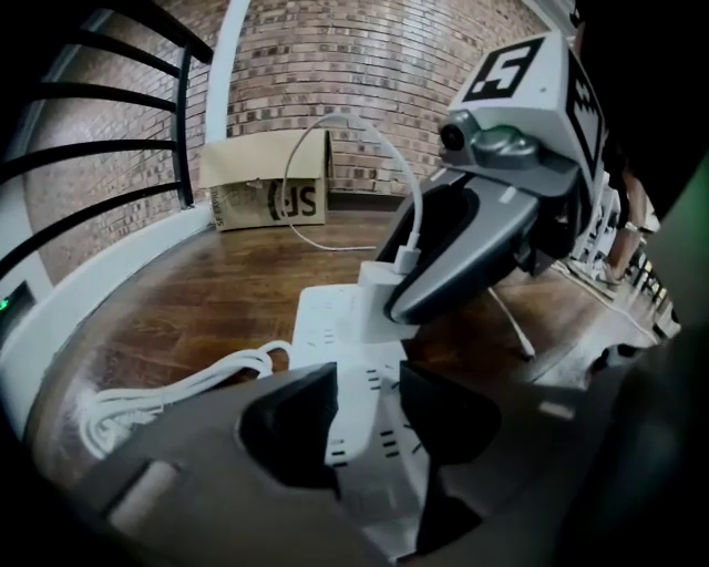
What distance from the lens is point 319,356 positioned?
0.389 feet

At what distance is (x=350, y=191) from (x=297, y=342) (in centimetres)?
82.4

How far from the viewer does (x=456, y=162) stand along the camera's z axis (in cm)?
10.0

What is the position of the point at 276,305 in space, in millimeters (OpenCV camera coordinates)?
(-110, 29, 204)

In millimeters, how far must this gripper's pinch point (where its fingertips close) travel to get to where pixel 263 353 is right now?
97

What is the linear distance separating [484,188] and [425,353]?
0.148 meters

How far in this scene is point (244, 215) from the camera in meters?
0.465

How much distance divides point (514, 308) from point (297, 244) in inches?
18.28

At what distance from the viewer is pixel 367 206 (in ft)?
2.668

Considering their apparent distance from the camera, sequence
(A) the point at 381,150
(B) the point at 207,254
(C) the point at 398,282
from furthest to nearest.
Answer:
(A) the point at 381,150, (B) the point at 207,254, (C) the point at 398,282

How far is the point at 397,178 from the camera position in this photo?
76.7 cm

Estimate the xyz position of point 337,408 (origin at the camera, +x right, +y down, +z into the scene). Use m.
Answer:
(-0.016, 0.088, 0.100)

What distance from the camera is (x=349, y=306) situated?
0.168 meters

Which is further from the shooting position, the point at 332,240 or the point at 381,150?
the point at 381,150

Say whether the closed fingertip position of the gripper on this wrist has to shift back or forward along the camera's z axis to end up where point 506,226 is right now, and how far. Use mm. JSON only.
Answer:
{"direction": "back", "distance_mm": 53}

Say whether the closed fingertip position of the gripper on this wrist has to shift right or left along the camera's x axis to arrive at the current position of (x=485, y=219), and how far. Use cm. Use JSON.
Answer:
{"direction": "right", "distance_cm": 5.3}

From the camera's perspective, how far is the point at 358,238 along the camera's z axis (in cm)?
43.6

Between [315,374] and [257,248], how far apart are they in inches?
14.91

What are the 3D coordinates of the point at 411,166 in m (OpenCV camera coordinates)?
(0.265, -0.603, 0.738)

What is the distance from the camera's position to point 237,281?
0.791 feet

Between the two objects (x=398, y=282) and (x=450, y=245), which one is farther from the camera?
(x=398, y=282)

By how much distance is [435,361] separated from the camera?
14.5 cm

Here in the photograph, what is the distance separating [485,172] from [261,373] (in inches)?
8.41

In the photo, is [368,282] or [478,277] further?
[368,282]

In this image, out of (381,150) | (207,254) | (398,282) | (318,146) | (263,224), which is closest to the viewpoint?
(398,282)

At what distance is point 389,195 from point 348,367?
87.4 cm

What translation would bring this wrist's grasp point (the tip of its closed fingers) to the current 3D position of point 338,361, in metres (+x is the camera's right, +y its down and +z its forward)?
(-0.024, 0.004, 0.005)
